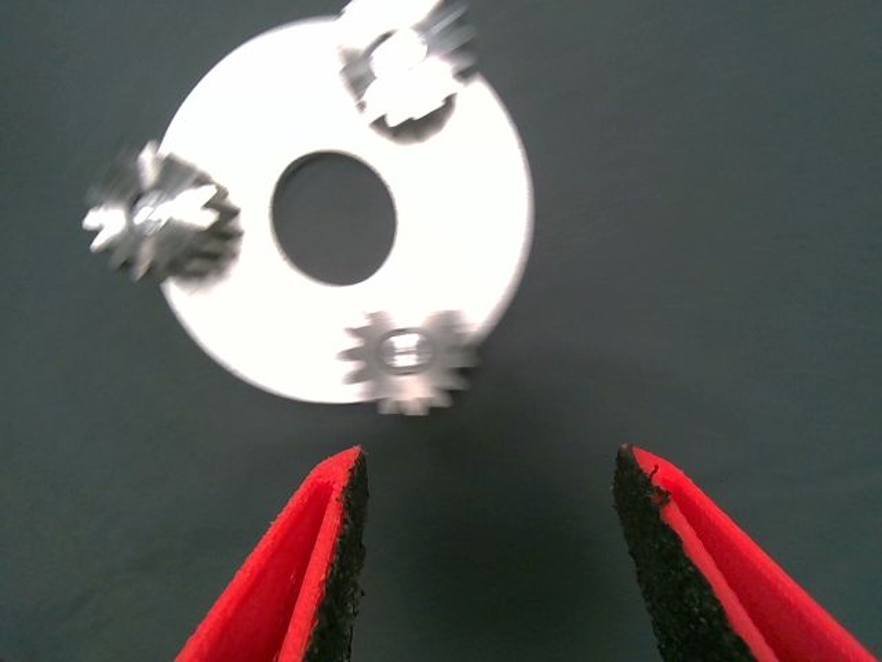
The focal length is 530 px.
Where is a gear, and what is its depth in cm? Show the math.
Pixel: (163, 221)
Edge pixels: (129, 266), (199, 170)
Size in pixels = sqrt((199 - 129)**2 + (266 - 170)**2) = 119 px
Real size ~ 3.8 cm
Depth = focal length * real size / size in pixels = 530 * 3.8 / 119 = 16.9 cm
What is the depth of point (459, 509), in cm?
20.0
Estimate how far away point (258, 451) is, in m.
0.199
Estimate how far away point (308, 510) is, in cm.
8.0
